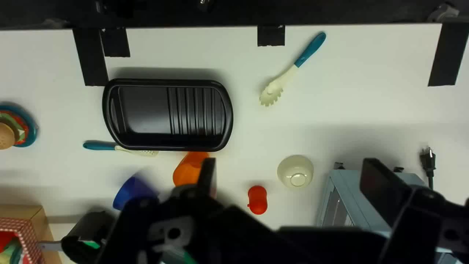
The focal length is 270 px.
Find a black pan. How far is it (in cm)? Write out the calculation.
Location: (151, 110)
Edge pixels: (103, 114), (233, 116)
Apparent size = √((233 − 103)² + (116 − 114)²) = 130 px
True size ≈ 25.8 cm
Distance = focal length × true size ÷ apparent size = 270 × 25.8 ÷ 130 = 53.6 cm
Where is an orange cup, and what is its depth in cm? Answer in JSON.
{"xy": [187, 170], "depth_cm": 52.8}
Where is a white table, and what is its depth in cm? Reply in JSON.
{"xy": [366, 91], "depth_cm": 52.8}
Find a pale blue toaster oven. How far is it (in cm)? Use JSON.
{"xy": [351, 199], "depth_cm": 49.6}
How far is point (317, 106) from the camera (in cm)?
54.4
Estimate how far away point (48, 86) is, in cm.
53.9
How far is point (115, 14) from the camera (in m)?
0.499
